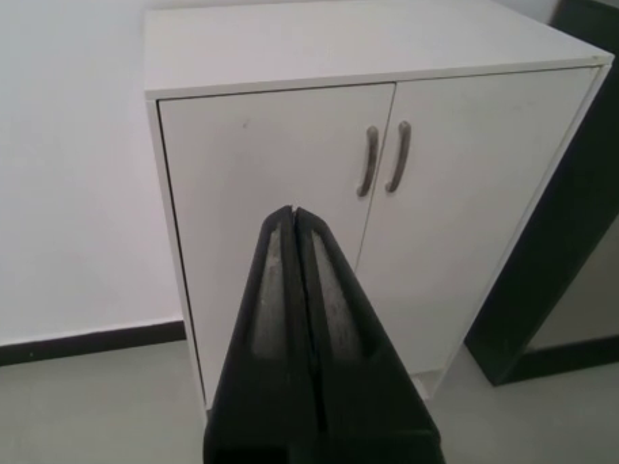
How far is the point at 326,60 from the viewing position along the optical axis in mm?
475

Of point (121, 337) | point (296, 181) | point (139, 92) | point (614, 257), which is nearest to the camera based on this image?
point (296, 181)

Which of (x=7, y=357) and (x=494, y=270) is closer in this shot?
(x=494, y=270)

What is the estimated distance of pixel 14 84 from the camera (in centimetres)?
61.3

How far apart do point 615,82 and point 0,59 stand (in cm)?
89.2

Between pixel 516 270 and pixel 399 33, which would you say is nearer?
pixel 399 33

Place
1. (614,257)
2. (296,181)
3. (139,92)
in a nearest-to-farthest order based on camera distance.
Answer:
(296,181) → (139,92) → (614,257)

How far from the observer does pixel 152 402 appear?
95.7cm

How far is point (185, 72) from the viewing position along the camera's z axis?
427 millimetres

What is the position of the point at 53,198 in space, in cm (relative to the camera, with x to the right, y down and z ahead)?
(-45.3, -5.9, 74.4)

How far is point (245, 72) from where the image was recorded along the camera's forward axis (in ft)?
1.43

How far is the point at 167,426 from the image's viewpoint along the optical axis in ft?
3.04

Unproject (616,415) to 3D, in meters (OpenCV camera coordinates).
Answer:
(0.692, 0.419, 1.083)

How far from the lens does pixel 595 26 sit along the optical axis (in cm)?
73.7

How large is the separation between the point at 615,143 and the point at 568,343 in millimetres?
496

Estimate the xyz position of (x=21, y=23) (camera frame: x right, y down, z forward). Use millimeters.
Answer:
(-393, -285, 571)

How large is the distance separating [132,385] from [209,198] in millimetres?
694

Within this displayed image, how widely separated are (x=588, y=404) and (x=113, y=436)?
3.519ft

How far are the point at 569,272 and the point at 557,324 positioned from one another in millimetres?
167

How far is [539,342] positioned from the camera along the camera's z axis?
97.4 centimetres

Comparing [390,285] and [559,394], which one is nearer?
[390,285]

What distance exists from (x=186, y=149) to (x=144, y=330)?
2.342ft

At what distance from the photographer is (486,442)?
1.00 metres
